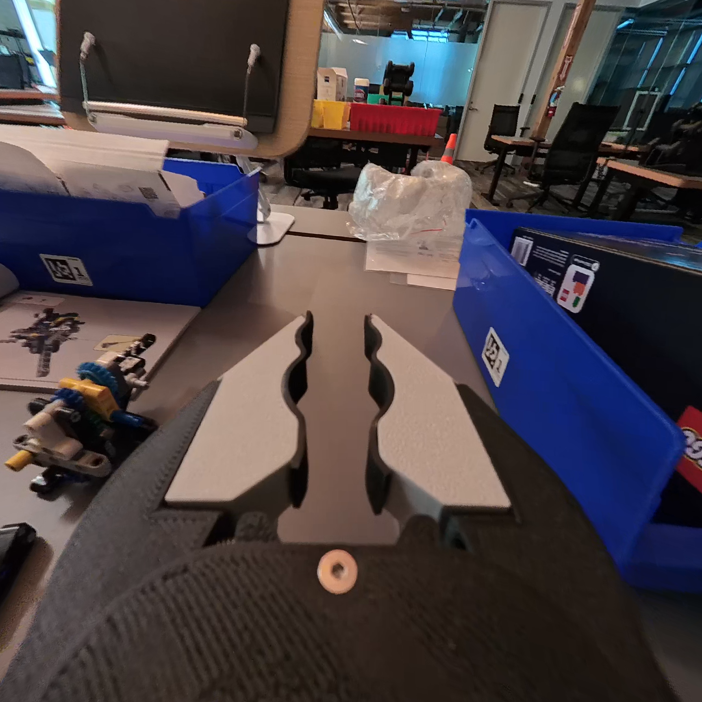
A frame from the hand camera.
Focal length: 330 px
Question: Now find how far the spot at pixel (x=321, y=525) is from the spot at pixel (x=441, y=364). I need it in cm.
Answer: Around 17.3 cm.

Question: Tell me how far into the scene the spot at pixel (x=79, y=89) sits, measured from the camera. I need it in cm.
Answer: I'd say 39.5 cm.

Question: So how far away from us is the spot at pixel (x=238, y=186) in this picture in cm?
Answer: It's about 36.2 cm away.

Question: depth of the spot at pixel (x=266, y=303) relative to the spot at pixel (x=607, y=519), how much more
I need it in cm.
Answer: 21.2 cm.

Question: Where along the depth axis is the spot at pixel (x=469, y=366), counting from the camera in cm?
Answer: About 29.6 cm.

Question: Distance of the spot at pixel (x=441, y=364) from camera < 40 cm? Write 1 for yes and 0 for no.
Answer: 1

Question: Depth of the spot at pixel (x=321, y=525) from the viewer in cm?
Answer: 17.5 cm, roughly.

